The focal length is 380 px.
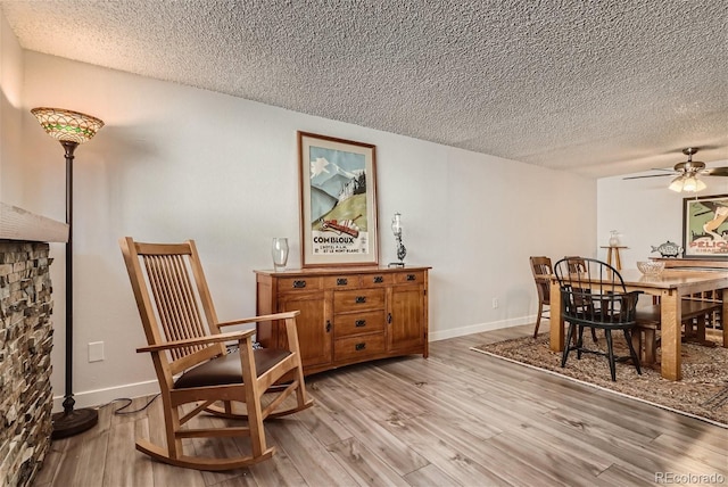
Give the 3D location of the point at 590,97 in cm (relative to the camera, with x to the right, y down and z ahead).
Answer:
(176, -113, 290)

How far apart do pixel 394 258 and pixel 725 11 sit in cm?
282

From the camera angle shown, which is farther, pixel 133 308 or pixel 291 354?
pixel 133 308

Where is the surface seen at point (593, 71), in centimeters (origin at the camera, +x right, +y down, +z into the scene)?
(151, -114, 247)

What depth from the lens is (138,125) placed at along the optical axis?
264cm

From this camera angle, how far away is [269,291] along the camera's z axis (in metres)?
2.74

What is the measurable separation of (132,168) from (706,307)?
16.5ft

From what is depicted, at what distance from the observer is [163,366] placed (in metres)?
1.76

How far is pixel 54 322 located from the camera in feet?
7.71

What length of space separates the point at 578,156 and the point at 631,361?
259 cm

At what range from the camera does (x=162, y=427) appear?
7.13 feet

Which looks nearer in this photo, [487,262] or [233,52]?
[233,52]

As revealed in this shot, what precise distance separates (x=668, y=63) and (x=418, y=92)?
158 cm

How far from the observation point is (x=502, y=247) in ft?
15.9

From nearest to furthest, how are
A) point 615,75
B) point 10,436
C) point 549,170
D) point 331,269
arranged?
point 10,436 < point 615,75 < point 331,269 < point 549,170

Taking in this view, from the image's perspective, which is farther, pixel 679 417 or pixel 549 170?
pixel 549 170

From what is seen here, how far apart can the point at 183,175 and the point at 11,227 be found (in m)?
1.72

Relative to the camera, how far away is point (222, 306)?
9.53 ft

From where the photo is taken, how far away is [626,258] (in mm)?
5789

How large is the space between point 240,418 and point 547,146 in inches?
162

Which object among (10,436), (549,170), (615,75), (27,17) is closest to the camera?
(10,436)

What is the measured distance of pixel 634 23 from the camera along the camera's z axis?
76.2 inches

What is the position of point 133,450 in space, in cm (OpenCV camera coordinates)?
(-117, 105, 191)
